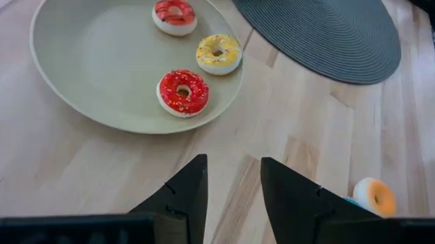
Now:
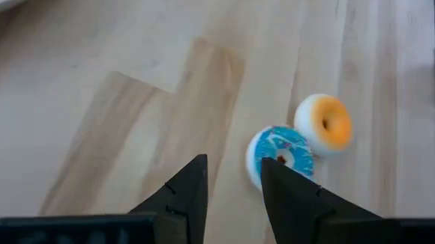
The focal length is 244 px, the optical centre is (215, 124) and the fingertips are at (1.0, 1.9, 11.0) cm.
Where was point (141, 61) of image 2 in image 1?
[260, 148]
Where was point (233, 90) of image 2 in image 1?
[313, 170]
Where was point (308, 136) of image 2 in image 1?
[365, 206]
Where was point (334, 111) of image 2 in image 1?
[382, 191]
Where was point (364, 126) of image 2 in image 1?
[403, 204]
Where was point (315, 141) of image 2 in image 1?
[371, 210]
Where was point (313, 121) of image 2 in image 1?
[368, 196]
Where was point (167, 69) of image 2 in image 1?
[275, 154]
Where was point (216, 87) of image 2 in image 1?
[302, 167]
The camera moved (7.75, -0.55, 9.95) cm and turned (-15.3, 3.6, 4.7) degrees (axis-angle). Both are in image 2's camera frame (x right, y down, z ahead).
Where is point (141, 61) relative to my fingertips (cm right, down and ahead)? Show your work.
Match in image 1: (260, 148)
Lens distortion: small
With the camera's turn undone = (260, 148) rotated by (15.3, -3.6, -4.7) degrees = (244, 79)
Shift in x = 244 - 141 = 103 px
Pixels from centre = 244 - 215 = 29 px
Depth = (focal length × move right - pixels from centre × move ahead) / shift = (244 × 7.75 - 29 × 9.95) / 103 = (1891 - 288.55) / 103 = 1602.45 / 103 = 15.6 cm
Right of the camera = (x - centre x) × depth / focal length = (141 - 215) × 15.6 / 244 = -4.7 cm
Down from the camera = (y - centre y) × depth / focal length = (61 - 124) × 15.6 / 244 = -4.0 cm
Offset = (right, down, depth) - fingertips = (-4.7, -4.0, 15.6) - (1.0, 1.9, 11.0) = (-5.7, -5.9, 4.6) cm
If I closed now, would that point be between the fingertips? no
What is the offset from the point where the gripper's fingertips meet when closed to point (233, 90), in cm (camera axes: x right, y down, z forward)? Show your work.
Match in image 1: (313, 170)
Lens distortion: small
With the camera's turn undone = (313, 170) rotated by (15.3, -3.6, -4.7) degrees = (295, 97)
Shift in x = 295 - 233 = 62 px
Pixels from centre = 295 - 215 = 80 px
Depth = (focal length × move right - pixels from centre × move ahead) / shift = (244 × 7.75 - 80 × 9.95) / 62 = (1891 - 796) / 62 = 1095 / 62 = 17.7 cm
Right of the camera = (x - centre x) × depth / focal length = (233 - 215) × 17.7 / 244 = 1.3 cm
Down from the camera = (y - centre y) × depth / focal length = (90 - 124) × 17.7 / 244 = -2.5 cm
Offset = (right, down, depth) - fingertips = (1.3, -2.5, 17.7) - (1.0, 1.9, 11.0) = (0.3, -4.4, 6.7) cm
If I closed now, would that point be between the fingertips? no
